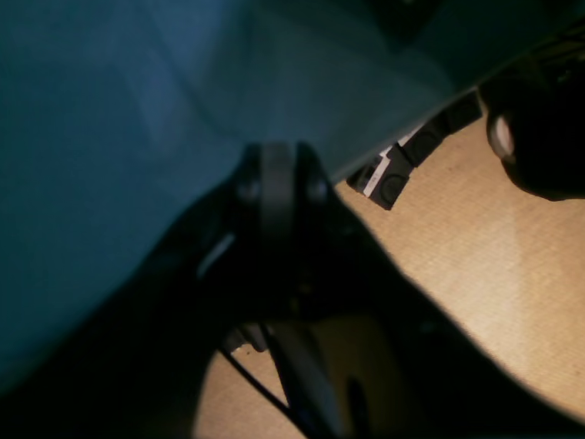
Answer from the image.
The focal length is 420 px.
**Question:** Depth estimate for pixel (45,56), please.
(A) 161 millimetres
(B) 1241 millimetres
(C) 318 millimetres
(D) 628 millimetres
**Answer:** (A)

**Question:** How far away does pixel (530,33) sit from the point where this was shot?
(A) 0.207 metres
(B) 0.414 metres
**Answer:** (A)

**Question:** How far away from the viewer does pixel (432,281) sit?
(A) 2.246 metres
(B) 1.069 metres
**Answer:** (B)

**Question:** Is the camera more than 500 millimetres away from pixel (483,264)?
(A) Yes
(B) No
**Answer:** (A)

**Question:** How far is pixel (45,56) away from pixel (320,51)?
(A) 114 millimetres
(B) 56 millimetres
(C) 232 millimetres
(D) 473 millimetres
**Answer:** (A)

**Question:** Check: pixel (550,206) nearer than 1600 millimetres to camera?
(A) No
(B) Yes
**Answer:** (B)

